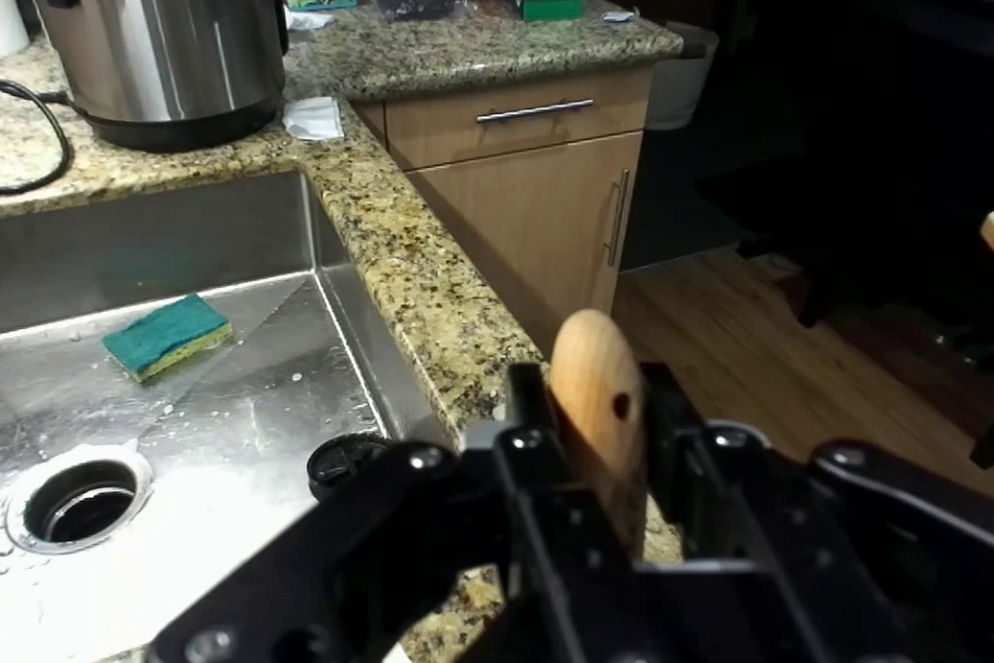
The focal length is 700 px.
**Question:** How long is the teal-and-yellow rectangular sponge, in centimeters?
**Answer:** 11.2cm

**Question:** Depth reading at the rectangular stainless-steel sink, in centimeters?
**Answer:** 78.6cm

